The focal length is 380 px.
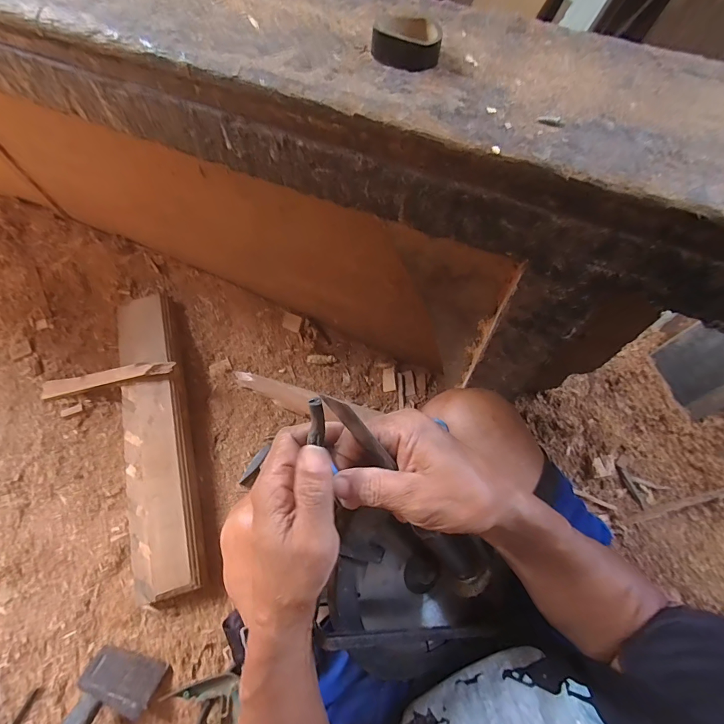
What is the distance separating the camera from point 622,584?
1.009 feet

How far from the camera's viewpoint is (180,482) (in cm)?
70.3

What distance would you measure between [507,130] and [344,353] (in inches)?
24.70

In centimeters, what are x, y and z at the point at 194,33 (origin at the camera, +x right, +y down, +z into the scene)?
(-12.9, -25.3, 30.1)

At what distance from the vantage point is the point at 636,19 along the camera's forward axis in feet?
1.852

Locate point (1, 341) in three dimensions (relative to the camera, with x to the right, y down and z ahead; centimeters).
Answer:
(-85.4, -4.6, 90.3)

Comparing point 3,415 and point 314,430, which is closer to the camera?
point 314,430

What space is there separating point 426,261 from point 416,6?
209 mm

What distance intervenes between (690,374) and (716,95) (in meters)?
0.602

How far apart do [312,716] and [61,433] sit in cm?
78.6

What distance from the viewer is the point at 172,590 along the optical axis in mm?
633

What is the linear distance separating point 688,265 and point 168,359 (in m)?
0.840

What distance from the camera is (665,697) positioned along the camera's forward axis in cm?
25.5

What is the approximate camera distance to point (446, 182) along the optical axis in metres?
0.285

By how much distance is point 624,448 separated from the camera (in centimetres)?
74.0

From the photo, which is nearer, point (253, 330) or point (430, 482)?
point (430, 482)

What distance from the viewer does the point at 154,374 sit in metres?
0.770

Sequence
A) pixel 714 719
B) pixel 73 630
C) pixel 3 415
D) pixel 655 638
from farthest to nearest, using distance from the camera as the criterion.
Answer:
pixel 3 415 > pixel 73 630 > pixel 655 638 > pixel 714 719

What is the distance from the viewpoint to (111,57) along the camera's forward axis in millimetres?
313

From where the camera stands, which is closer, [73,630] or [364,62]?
[364,62]

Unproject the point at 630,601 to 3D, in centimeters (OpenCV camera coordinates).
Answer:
(21.5, 19.3, 30.5)

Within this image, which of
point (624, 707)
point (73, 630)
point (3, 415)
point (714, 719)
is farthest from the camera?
point (3, 415)

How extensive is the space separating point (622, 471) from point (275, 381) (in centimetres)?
70.8
